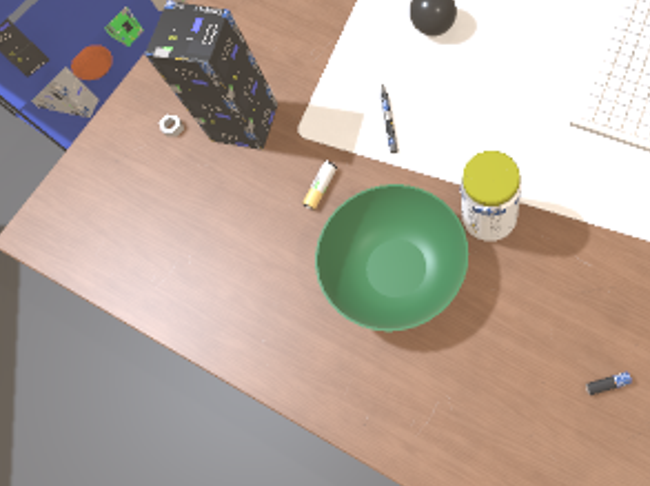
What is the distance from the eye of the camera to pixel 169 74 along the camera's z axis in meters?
0.824

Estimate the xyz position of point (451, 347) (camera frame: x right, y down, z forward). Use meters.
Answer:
(0.151, 0.125, 0.828)

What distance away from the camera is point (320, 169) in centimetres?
92.3

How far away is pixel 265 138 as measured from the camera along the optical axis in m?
0.964

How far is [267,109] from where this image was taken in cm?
95.2

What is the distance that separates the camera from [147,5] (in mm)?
2170

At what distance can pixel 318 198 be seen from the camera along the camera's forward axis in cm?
91.3

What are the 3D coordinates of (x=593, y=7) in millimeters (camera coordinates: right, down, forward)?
(381, -336, 938)

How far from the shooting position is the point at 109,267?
95.4 centimetres

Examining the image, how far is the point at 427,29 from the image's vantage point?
3.072ft

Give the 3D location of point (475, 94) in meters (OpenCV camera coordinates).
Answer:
(0.206, -0.203, 0.930)

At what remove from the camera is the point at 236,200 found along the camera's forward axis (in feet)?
3.115
